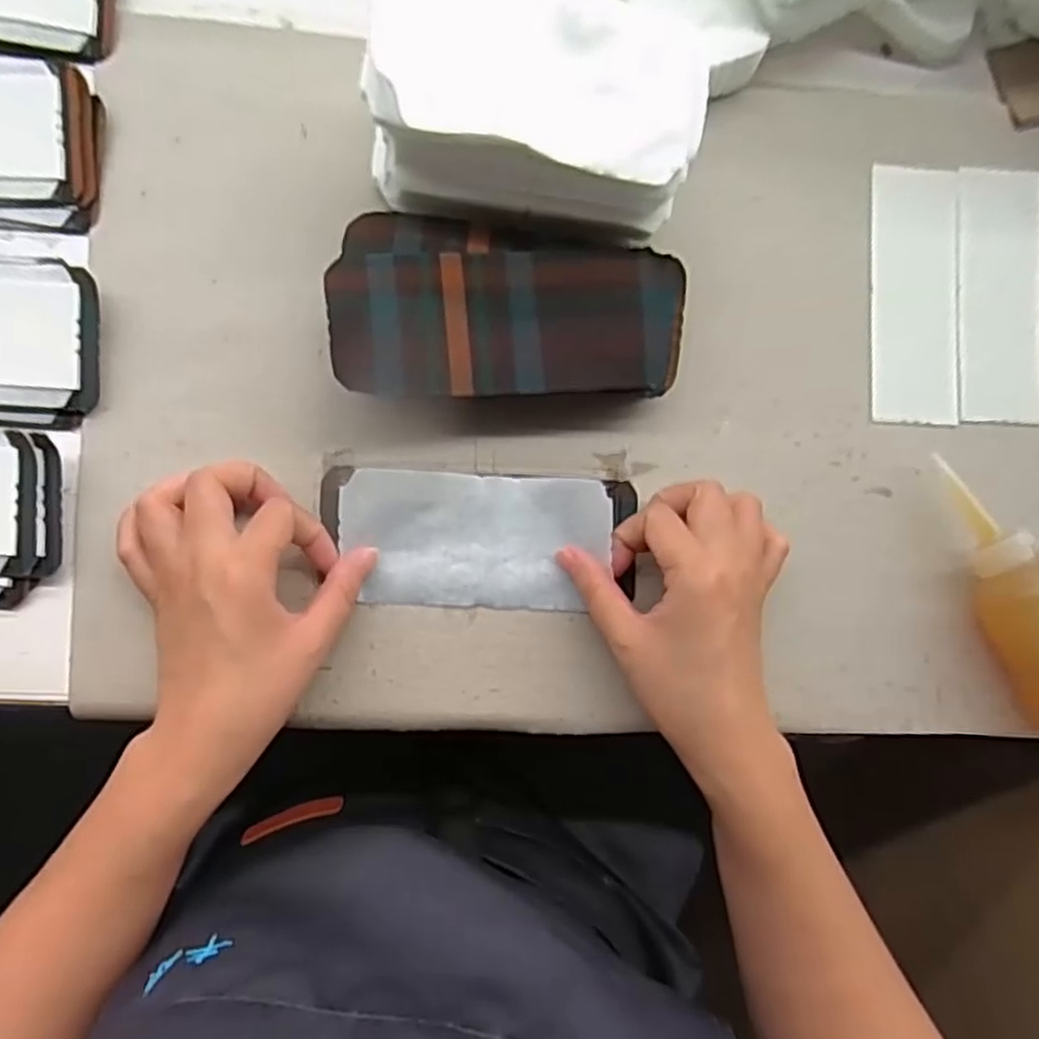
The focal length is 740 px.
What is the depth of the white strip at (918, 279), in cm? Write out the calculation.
Edge pixels: (913, 167), (913, 424)
Physical span ≈ 14.5 cm
Apparent span = 424 − 167 = 257 px
Depth = focal length × physical span / apparent span = 740 × 14.5 / 257 = 41.8 cm
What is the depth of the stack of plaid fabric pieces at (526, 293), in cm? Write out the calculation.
Edge pixels: (323, 293), (682, 333)
Physical span ≈ 18.6 cm
Apparent span = √((682 − 323)² + (333 − 293)²) = 361 px
Depth = focal length × physical span / apparent span = 740 × 18.6 / 361 = 38.1 cm
